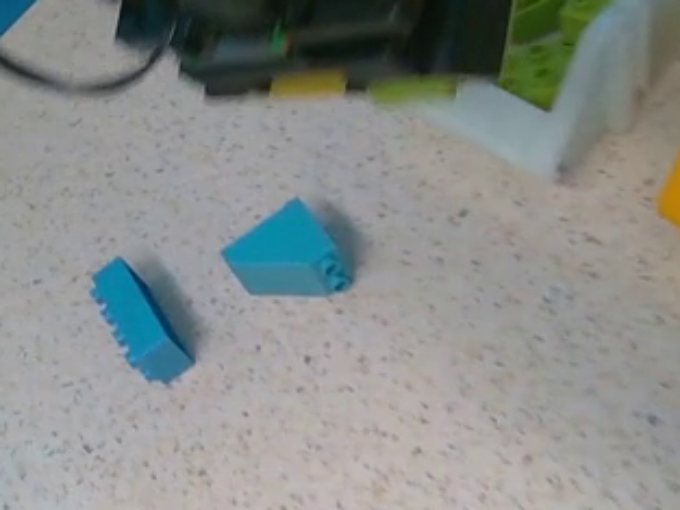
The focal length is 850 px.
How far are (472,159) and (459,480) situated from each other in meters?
0.169

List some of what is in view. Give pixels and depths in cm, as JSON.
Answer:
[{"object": "white container", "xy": [635, 31], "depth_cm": 37.5}]

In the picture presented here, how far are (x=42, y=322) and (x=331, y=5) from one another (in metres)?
0.320

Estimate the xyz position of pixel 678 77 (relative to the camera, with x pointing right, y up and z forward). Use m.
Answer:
(0.163, 0.084, 0.439)

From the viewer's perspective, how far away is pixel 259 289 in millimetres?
433

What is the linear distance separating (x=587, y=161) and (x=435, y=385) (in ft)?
0.438

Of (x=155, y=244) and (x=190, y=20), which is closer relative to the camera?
(x=190, y=20)

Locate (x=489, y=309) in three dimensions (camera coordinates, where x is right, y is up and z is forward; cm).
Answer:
(6.8, -2.6, 39.9)

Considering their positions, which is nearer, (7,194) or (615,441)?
(615,441)

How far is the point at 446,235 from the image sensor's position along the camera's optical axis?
1.402 feet

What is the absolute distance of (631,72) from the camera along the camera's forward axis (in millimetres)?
394

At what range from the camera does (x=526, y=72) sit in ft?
1.440

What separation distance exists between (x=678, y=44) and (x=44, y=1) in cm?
43.9

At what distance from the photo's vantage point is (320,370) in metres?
0.406

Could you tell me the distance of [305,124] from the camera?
0.494 m

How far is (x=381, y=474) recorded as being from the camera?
1.211ft

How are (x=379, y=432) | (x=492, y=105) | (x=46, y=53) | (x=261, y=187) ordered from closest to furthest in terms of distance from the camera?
(x=379, y=432), (x=492, y=105), (x=261, y=187), (x=46, y=53)

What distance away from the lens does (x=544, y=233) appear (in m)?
0.413
